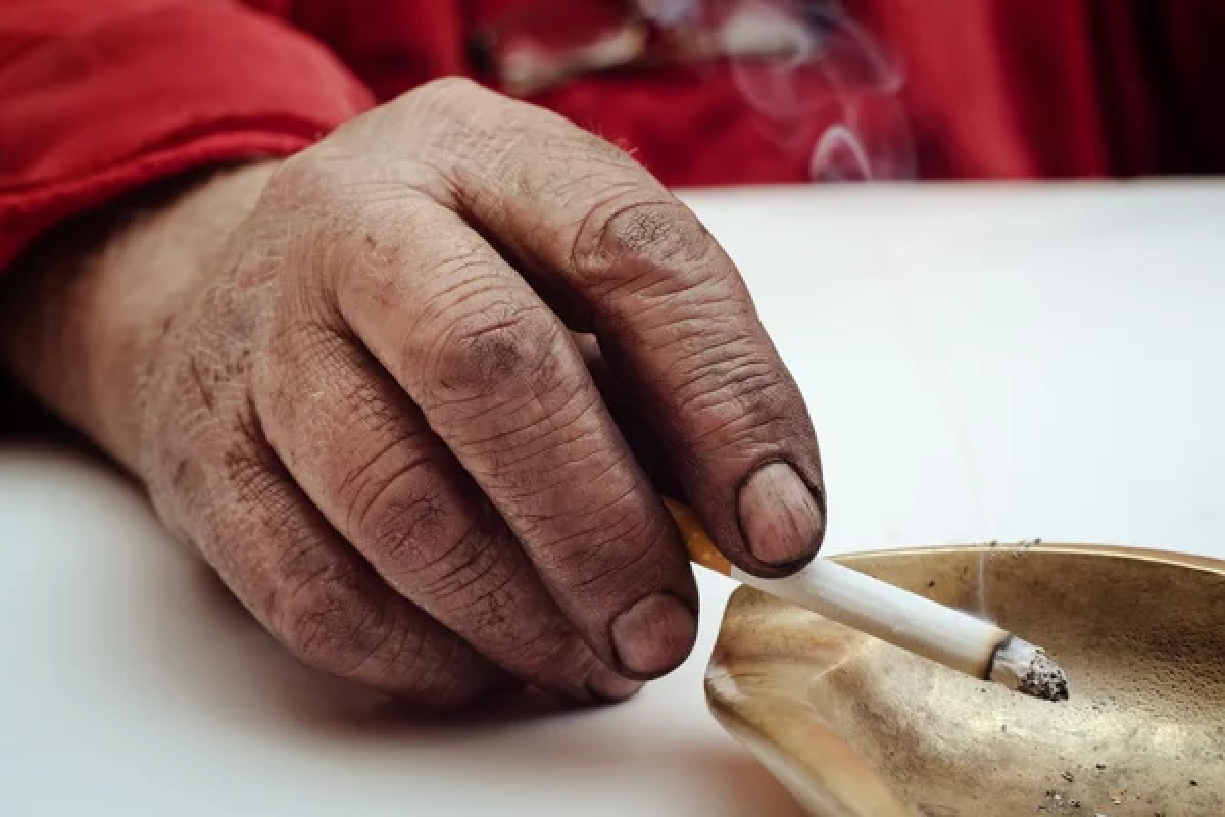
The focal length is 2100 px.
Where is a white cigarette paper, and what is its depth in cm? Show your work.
Position in the image: (889, 613)
Endpoints: (731, 568), (995, 650)
Apparent span = √((995 − 731)² + (650 − 568)²) = 276 px
Real span ≈ 3.9 cm
Distance = focal length × real span / apparent span = 2100 × 3.9 / 276 = 29.7 cm
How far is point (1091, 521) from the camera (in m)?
0.393
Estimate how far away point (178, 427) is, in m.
0.355
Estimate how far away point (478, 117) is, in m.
0.346
